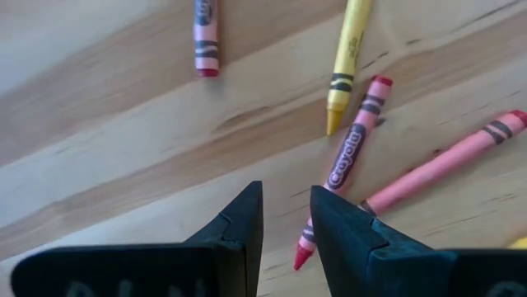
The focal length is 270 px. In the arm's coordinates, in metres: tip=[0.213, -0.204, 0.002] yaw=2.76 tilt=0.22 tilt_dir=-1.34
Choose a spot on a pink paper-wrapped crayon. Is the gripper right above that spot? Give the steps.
Pink paper-wrapped crayon: at (206, 11)
Going straight down, the gripper lands at: (294, 185)
Gap right in the picture ≈ -0.035 m
Gap up in the picture ≈ 0.072 m
Picture right, in the arm's axes = (cos(yaw), sin(yaw)) = (cos(2.76), sin(2.76)) = (-0.928, 0.372)
Picture up, in the arm's axes = (-sin(yaw), cos(yaw)) = (-0.372, -0.928)
Move = gap right × picture right + gap up × picture up = -0.035 × (-0.928, 0.372) + 0.072 × (-0.372, -0.928) = (0.006, -0.080) m
New position = tip + move = (0.213, -0.204) + (0.006, -0.080) = (0.219, -0.284) m
Length of the move = √(0.006² + (-0.080)²) = 0.080 m
Lined up (within 0.02 m)? 0.080 ≥ 0.02, so no
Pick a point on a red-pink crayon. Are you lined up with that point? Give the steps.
Red-pink crayon: at (338, 182)
Going straight down, the gripper lands at: (294, 185)
Gap right in the picture ≈ 0.019 m
Gap up in the picture ≈ 0.003 m
Picture right, in the arm's axes = (cos(yaw), sin(yaw)) = (cos(2.76), sin(2.76)) = (-0.928, 0.372)
Picture up, in the arm's axes = (-sin(yaw), cos(yaw)) = (-0.372, -0.928)
Move = gap right × picture right + gap up × picture up = 0.019 × (-0.928, 0.372) + 0.003 × (-0.372, -0.928) = (-0.019, 0.004) m
New position = tip + move = (0.213, -0.204) + (-0.019, 0.004) = (0.194, -0.200) m
Length of the move = √((-0.019)² + 0.004²) = 0.019 m
Lined up (within 0.02 m)? 0.019 < 0.02, so yes
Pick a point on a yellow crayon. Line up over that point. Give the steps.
Yellow crayon: at (344, 77)
Going straight down, the gripper lands at: (294, 185)
Gap right in the picture ≈ 0.019 m
Gap up in the picture ≈ 0.046 m
Picture right, in the arm's axes = (cos(yaw), sin(yaw)) = (cos(2.76), sin(2.76)) = (-0.928, 0.372)
Picture up, in the arm's axes = (-sin(yaw), cos(yaw)) = (-0.372, -0.928)
Move = gap right × picture right + gap up × picture up = 0.019 × (-0.928, 0.372) + 0.046 × (-0.372, -0.928) = (-0.035, -0.036) m
New position = tip + move = (0.213, -0.204) + (-0.035, -0.036) = (0.178, -0.240) m
Length of the move = √((-0.035)² + (-0.036)²) = 0.050 m
Lined up already (within 0.02 m)? 0.050 ≥ 0.02, so no
